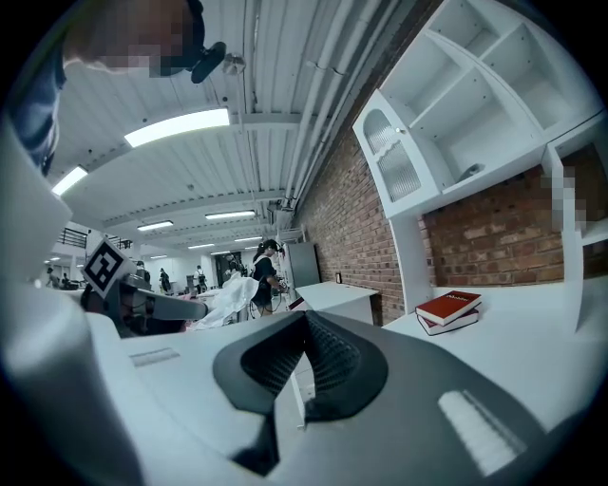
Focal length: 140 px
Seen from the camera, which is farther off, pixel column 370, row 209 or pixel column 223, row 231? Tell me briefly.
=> Looks like pixel column 223, row 231.
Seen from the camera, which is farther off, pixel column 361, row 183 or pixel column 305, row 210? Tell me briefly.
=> Looks like pixel column 305, row 210.
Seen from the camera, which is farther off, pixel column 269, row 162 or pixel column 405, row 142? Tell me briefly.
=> Looks like pixel column 269, row 162.
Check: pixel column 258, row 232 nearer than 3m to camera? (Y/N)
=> N.
